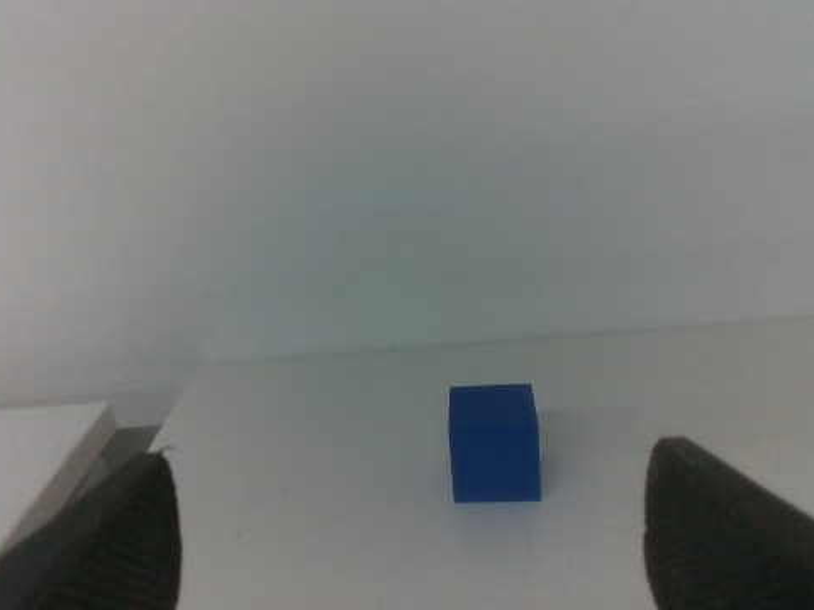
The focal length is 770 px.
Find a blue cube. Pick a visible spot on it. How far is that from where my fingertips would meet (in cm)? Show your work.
Where the fingertips would meet: pixel (411, 505), depth ≈ 11.9 cm
Blue cube: pixel (494, 414), depth ≈ 44.1 cm
Forward = object depth - fingertip depth = 44.1 - 11.9 = 32.2 cm
Right of the fingertips ≈ 5.8 cm
Down from the fingertips ≈ 3.2 cm
Straight-line distance = sqrt(forward^2 + right^2 + down^2) = sqrt(32.2^2 + 5.8^2 + 3.2^2) = 32.9 cm
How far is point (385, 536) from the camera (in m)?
0.433
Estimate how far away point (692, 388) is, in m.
0.545
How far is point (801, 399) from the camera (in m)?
0.517
